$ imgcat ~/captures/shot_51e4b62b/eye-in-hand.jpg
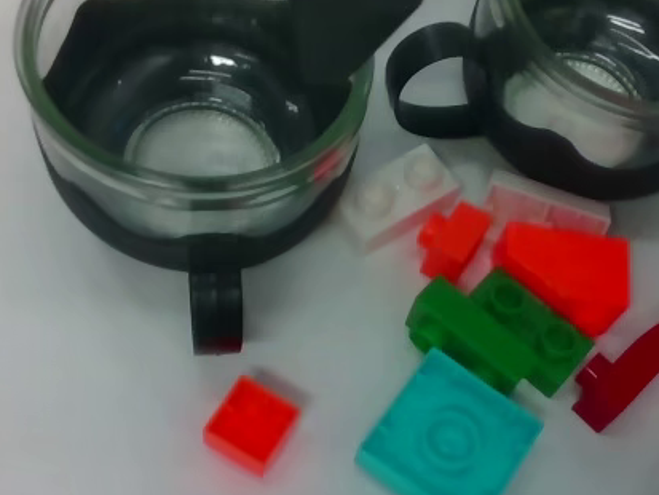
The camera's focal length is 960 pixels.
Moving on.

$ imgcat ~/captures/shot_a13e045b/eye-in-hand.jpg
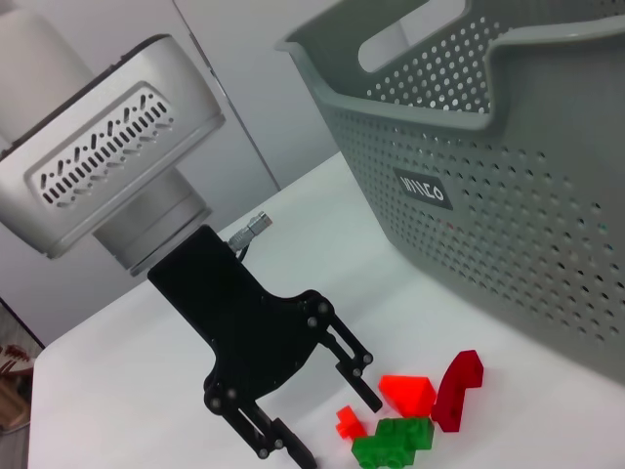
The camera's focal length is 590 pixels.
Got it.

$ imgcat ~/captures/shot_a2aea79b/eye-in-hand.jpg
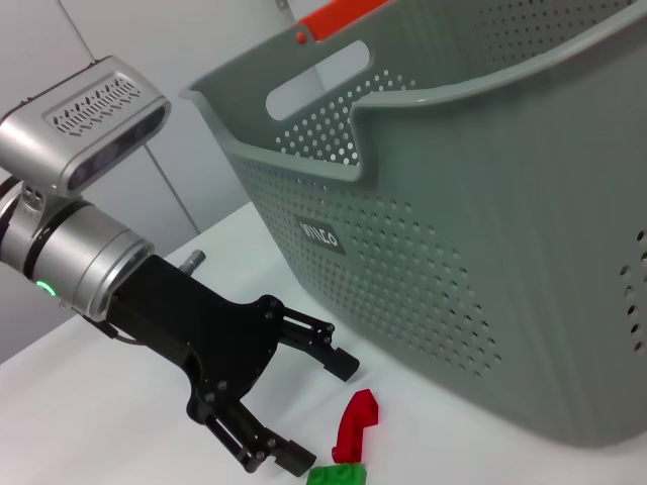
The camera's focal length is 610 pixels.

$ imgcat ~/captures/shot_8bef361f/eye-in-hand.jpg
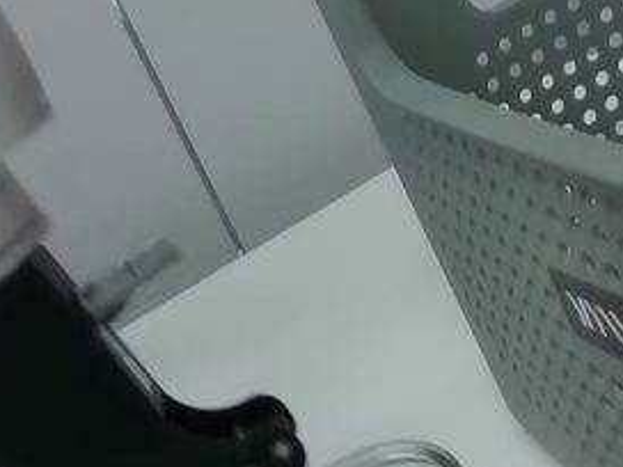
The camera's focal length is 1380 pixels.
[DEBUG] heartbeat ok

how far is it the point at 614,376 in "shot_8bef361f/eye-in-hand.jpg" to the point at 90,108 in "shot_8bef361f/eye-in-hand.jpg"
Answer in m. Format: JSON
{"value_m": 0.479}

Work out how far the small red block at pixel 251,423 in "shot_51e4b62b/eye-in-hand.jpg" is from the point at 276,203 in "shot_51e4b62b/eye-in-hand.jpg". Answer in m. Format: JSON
{"value_m": 0.048}

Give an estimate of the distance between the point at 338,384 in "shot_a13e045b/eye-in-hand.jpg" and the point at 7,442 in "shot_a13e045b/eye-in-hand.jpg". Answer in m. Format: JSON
{"value_m": 2.143}

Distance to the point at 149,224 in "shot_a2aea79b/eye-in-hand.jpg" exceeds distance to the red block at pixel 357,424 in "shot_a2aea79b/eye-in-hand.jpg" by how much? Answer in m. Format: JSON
{"value_m": 0.455}

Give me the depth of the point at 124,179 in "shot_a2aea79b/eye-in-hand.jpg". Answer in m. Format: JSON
{"value_m": 0.794}

